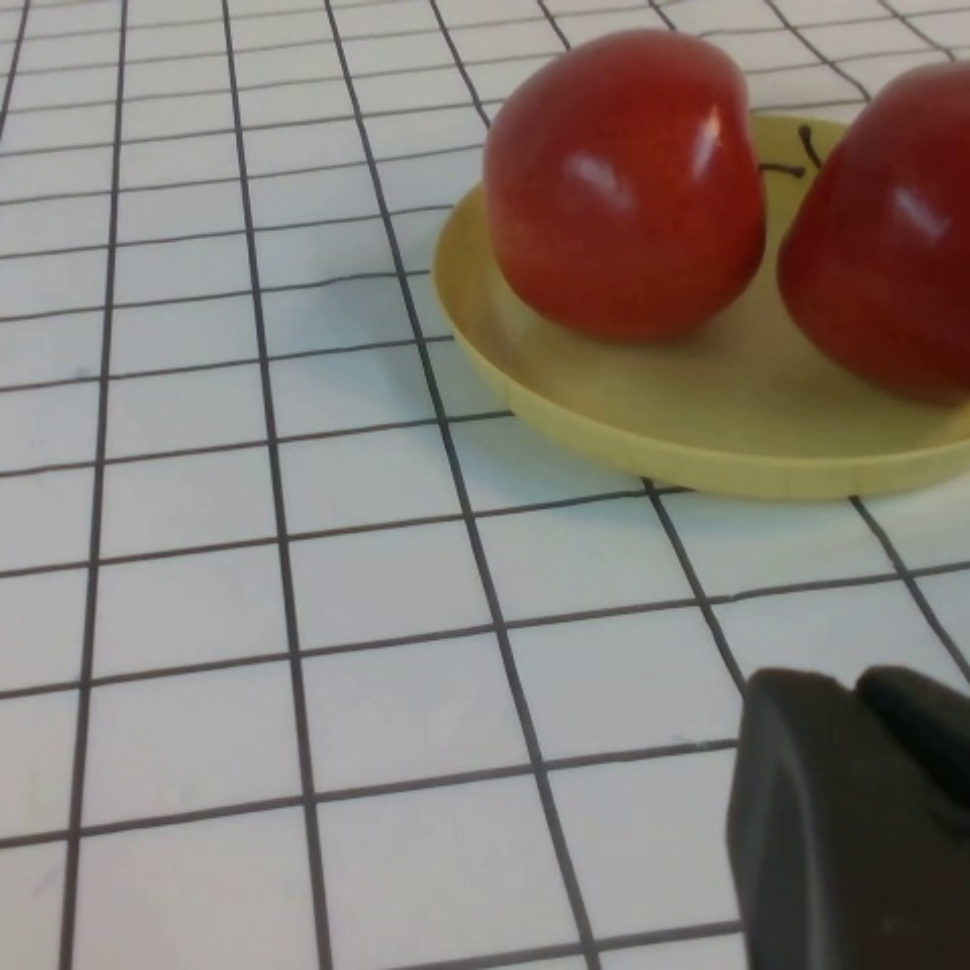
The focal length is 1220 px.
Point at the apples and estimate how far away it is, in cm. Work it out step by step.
Location: (625, 182)
Edges: (487, 205), (757, 172)
Size in the image = √((757 − 487)² + (205 − 172)²) = 272 px
Actual size ≈ 7.1 cm
Distance = focal length × actual size / size in the image = 1220 × 7.1 / 272 = 31.8 cm
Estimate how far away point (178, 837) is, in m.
0.247
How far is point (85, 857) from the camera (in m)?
0.246
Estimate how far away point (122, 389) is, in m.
0.362
